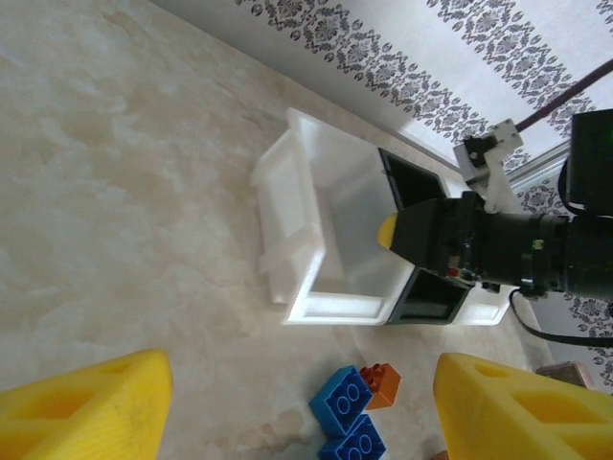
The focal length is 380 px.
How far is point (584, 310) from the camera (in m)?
0.694
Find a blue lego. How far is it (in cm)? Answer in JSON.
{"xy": [346, 395], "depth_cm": 30.6}
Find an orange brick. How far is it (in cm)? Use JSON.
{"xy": [381, 378], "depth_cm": 32.7}
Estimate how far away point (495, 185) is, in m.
0.301
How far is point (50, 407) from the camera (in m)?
0.071
